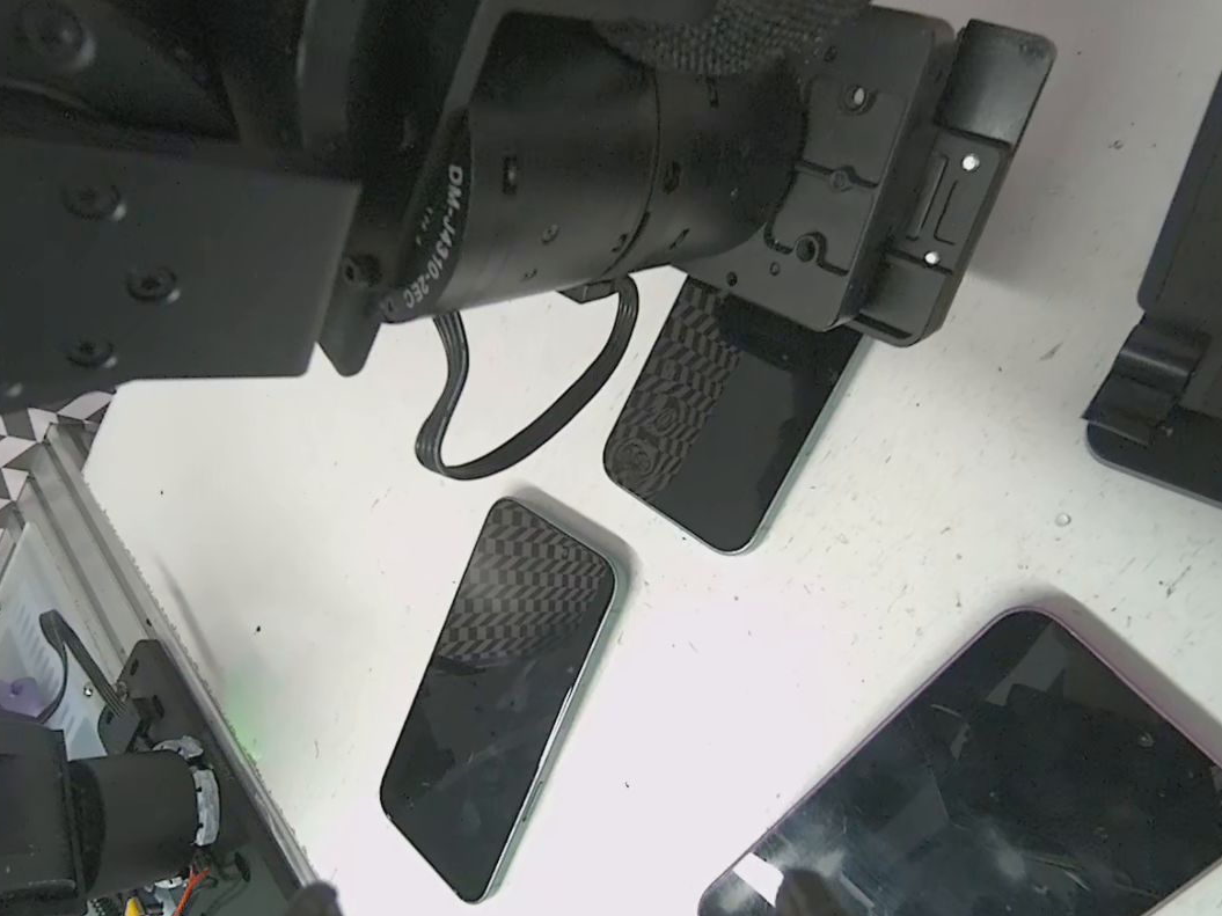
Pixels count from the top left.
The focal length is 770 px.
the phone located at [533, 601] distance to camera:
31.7 cm
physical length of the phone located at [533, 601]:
14.6 cm
